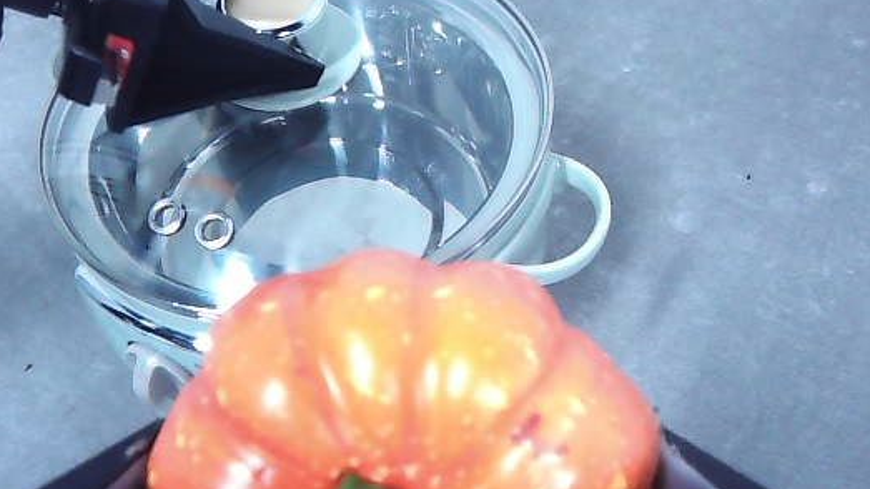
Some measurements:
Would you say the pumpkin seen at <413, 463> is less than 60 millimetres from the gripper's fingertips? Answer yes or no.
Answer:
Yes
